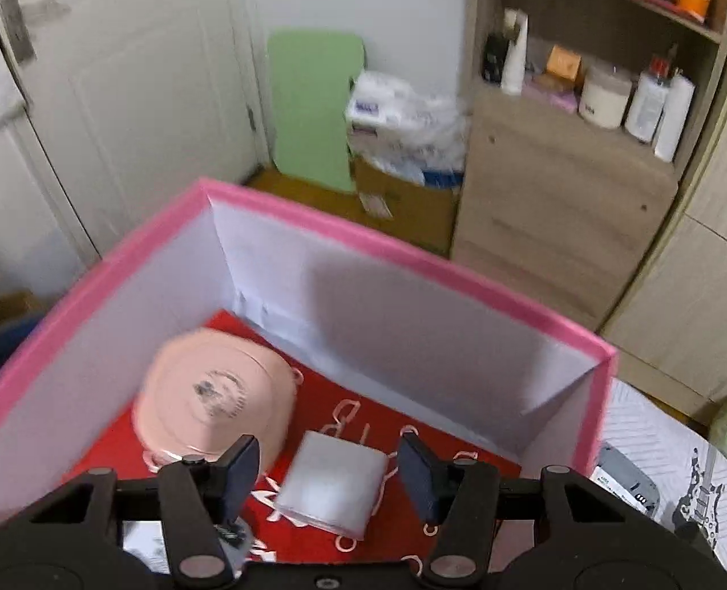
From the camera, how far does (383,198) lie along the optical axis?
1276mm

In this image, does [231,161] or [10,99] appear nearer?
[10,99]

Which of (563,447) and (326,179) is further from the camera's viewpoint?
(326,179)

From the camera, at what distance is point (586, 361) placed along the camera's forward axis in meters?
0.14

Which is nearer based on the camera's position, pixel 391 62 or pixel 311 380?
pixel 311 380

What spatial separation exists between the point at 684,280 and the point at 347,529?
892 millimetres

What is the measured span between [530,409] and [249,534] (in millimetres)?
137

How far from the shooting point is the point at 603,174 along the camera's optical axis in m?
0.73

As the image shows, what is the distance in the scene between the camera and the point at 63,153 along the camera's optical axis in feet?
2.84

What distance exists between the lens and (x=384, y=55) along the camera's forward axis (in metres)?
1.13

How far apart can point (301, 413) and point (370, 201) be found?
1.17 metres

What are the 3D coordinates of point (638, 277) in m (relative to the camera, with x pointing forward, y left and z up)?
(0.797, -0.605, 0.057)

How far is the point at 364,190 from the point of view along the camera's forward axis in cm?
129.8

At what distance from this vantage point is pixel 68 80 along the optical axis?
777 mm

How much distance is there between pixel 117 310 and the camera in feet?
0.57

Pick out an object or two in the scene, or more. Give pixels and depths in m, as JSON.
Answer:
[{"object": "white charger", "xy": [331, 490], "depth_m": 0.173}, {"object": "pink case", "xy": [214, 399], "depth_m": 0.178}, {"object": "box", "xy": [385, 245], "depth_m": 0.170}]

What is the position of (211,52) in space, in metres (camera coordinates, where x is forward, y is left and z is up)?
(1.156, 0.462, 0.801)

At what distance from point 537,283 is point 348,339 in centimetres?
90.6
